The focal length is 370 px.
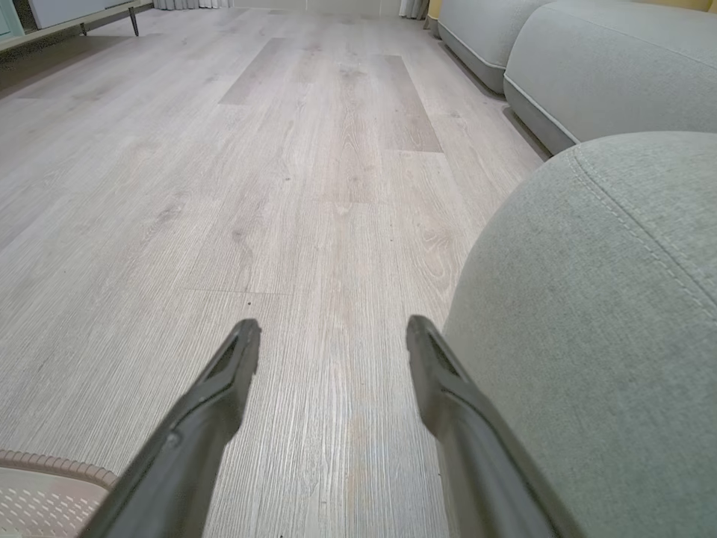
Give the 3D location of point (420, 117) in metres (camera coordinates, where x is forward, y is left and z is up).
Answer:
(1.332, -0.216, 0.533)

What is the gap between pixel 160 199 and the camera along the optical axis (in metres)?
0.826

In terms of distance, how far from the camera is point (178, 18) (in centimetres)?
262.3

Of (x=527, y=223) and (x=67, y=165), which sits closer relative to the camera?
(x=527, y=223)

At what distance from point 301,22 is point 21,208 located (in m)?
2.649

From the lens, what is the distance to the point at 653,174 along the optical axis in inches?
9.33

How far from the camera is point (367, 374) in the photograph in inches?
20.82

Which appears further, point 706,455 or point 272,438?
point 272,438

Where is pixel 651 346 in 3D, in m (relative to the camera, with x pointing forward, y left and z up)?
(0.176, -0.132, -0.035)

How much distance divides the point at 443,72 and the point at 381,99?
570mm

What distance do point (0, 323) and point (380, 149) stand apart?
0.959m

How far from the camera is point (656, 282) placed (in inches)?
7.37

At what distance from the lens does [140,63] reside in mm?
1675

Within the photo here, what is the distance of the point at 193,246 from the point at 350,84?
1.213 meters

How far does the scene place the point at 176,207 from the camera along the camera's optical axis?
31.61 inches

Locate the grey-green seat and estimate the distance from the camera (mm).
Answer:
(635, 337), 183 mm

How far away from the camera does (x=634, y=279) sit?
0.196m

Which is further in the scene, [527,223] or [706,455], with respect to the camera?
[527,223]
